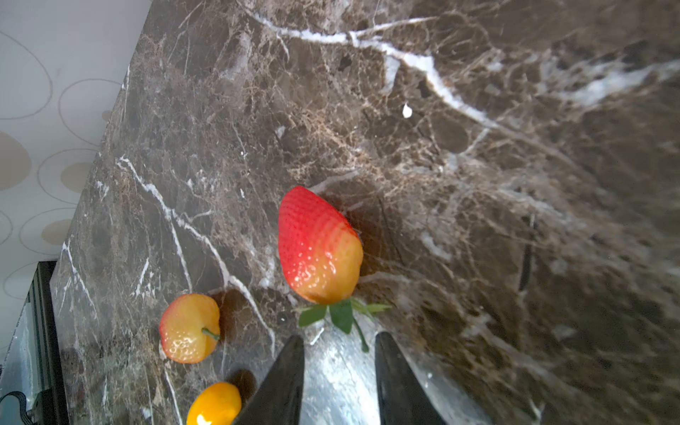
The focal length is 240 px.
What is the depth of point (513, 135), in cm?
9.4
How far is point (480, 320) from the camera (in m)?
0.094
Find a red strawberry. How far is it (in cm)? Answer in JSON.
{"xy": [319, 244], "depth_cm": 10.1}
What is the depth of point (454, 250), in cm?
10.1
